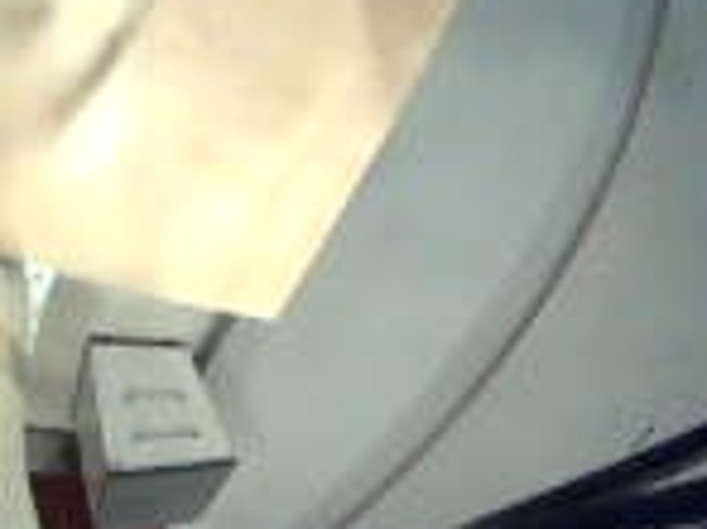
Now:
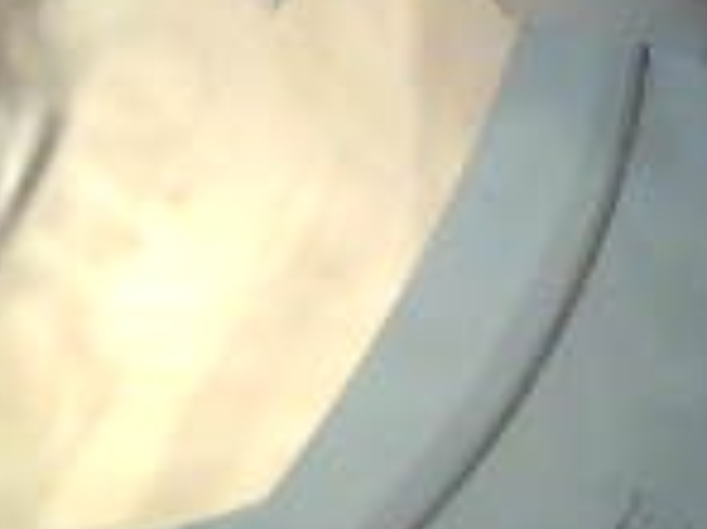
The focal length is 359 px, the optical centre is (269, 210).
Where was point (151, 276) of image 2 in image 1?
[192, 73]
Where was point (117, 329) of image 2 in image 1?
[173, 99]
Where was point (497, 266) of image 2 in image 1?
[517, 194]
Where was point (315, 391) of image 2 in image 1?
[307, 213]
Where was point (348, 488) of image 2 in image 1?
[371, 398]
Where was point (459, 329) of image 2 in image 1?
[479, 250]
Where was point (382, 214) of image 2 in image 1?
[344, 75]
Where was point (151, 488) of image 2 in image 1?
[181, 244]
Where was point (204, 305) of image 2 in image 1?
[220, 99]
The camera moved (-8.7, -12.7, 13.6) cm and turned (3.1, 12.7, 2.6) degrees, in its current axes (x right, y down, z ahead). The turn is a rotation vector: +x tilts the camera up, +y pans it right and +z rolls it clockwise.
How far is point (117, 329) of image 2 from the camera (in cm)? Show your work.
Match in image 1: (173, 99)
Lens distortion: too large to triangulate
Depth ~ 14.3 cm
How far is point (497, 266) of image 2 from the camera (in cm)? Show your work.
Match in image 1: (517, 194)
Lens distortion: too large to triangulate
Depth ~ 63.6 cm
